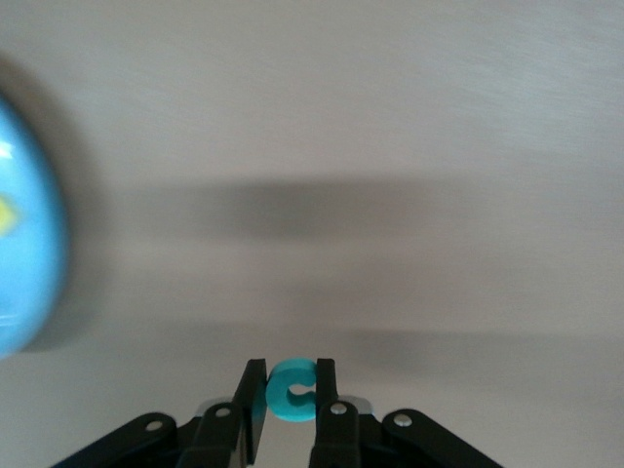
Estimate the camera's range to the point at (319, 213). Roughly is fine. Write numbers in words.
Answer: seven inches
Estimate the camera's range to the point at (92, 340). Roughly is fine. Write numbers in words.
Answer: ten inches
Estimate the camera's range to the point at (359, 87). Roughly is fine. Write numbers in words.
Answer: seven inches
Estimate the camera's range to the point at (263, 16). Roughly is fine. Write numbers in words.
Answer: seven inches
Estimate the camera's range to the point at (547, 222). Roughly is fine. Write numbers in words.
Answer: six inches
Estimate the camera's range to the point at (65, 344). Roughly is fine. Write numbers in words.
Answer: ten inches
